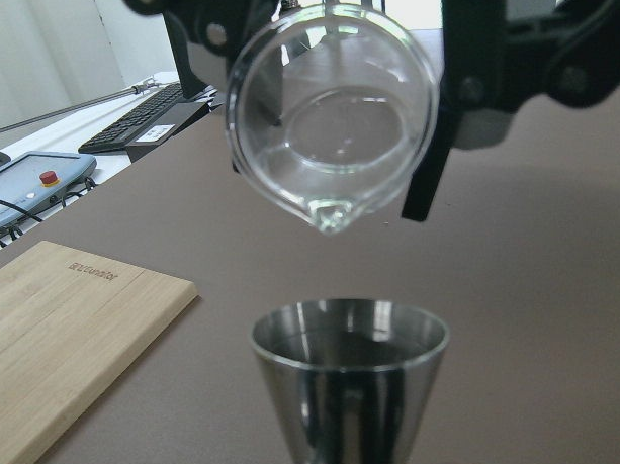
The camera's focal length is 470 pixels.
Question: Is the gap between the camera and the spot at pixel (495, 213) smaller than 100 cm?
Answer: Yes.

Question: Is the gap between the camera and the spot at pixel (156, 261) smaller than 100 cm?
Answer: Yes.

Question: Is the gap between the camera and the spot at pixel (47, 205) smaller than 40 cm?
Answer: No.

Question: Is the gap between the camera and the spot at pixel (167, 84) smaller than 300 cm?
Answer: Yes.

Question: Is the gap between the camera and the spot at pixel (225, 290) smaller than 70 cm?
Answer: Yes.

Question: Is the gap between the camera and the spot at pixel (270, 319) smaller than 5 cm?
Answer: No.

